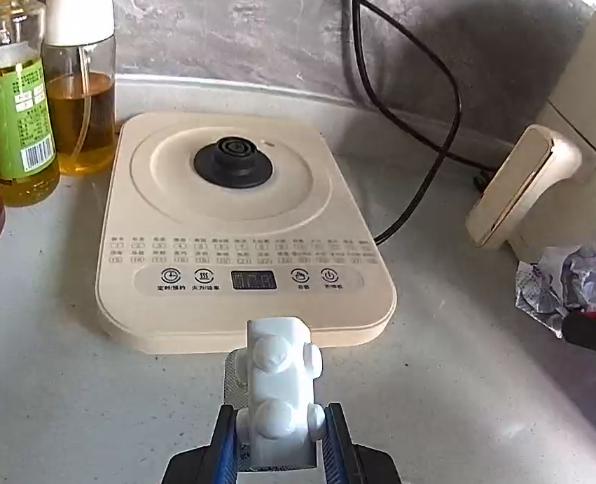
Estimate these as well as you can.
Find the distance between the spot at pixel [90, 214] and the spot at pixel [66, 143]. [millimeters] roughly 63 millimeters
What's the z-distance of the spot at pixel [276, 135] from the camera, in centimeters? roughly 35.3 centimeters
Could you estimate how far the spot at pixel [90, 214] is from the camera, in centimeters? roughly 27.8 centimeters
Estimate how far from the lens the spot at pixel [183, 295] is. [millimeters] roughly 212 millimeters
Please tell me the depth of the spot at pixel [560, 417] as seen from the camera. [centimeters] roughly 24.9 centimeters
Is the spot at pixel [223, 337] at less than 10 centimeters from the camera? no
